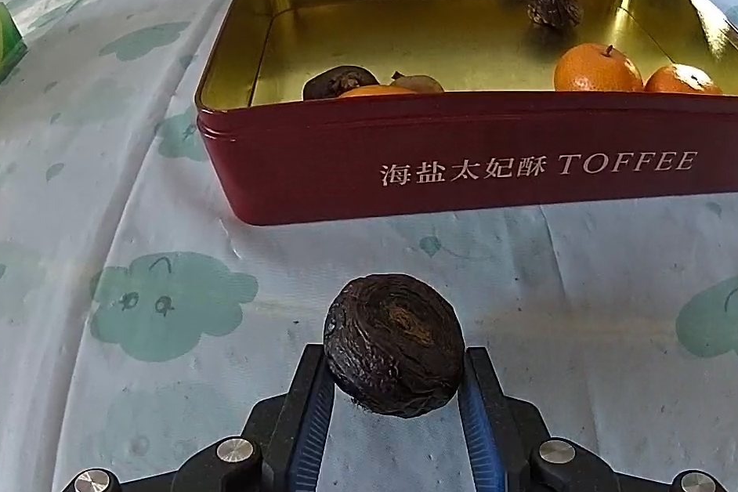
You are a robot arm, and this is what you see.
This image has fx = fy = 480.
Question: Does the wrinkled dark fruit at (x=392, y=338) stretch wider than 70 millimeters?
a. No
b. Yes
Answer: a

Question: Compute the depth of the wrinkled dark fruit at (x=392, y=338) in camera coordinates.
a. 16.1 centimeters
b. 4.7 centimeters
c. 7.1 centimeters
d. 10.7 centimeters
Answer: d

